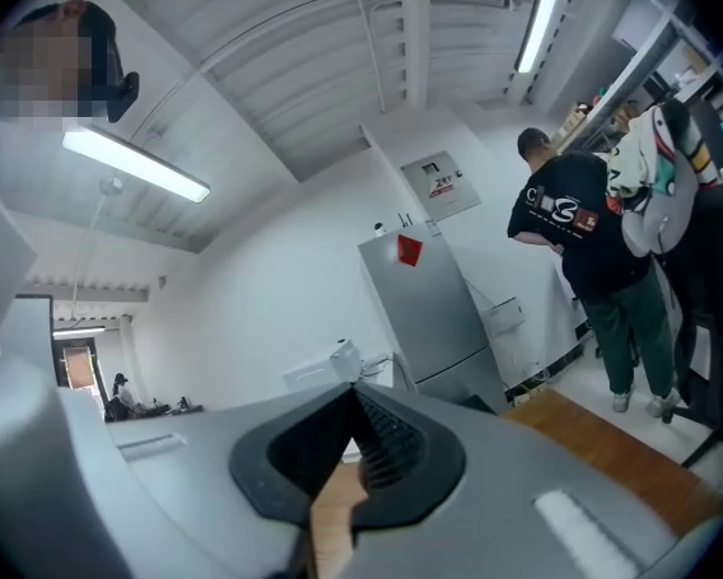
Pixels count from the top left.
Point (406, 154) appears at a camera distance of 154.3 cm.
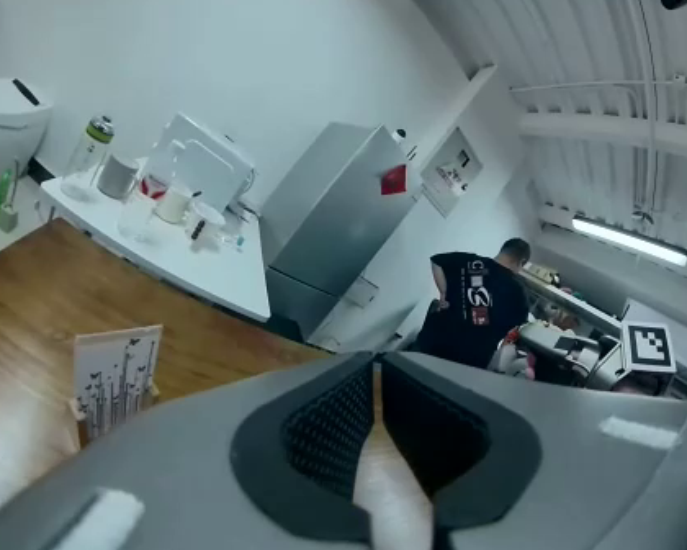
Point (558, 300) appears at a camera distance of 227.0 cm.
